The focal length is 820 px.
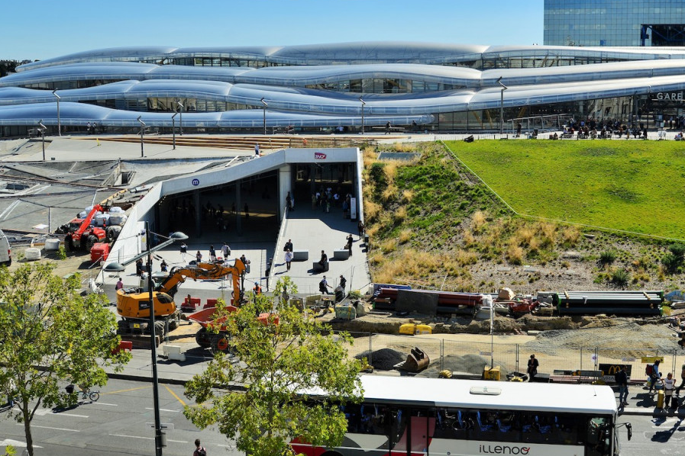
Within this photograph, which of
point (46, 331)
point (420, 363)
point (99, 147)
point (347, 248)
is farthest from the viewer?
point (99, 147)

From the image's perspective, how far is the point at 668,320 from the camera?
3062 cm

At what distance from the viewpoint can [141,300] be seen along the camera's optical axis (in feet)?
103

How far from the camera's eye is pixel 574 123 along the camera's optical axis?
221ft

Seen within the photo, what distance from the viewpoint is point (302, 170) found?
54685 mm

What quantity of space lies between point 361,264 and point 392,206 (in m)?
6.89

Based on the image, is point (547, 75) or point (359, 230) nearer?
point (359, 230)

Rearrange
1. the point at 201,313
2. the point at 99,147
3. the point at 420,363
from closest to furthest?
the point at 420,363, the point at 201,313, the point at 99,147

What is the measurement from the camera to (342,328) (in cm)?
3110

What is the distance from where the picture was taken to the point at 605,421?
17846 millimetres

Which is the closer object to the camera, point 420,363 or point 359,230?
point 420,363

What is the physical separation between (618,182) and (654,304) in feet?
45.7

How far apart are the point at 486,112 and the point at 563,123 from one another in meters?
6.72

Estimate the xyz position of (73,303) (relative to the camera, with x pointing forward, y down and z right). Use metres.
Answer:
(20.55, 1.77, -6.41)

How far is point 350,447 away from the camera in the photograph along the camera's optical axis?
19.3 meters

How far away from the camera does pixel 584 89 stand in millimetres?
70688

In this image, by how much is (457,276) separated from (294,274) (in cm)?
752

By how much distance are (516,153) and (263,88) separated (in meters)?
35.6

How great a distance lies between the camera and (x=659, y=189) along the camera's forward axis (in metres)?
42.2

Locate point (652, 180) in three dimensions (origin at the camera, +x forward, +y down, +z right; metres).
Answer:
(43.49, -2.59, 17.06)

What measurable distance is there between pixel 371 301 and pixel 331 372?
16855 millimetres

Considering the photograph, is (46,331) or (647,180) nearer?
(46,331)

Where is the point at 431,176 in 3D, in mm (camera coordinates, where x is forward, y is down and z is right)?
(47157, -3008, 5221)
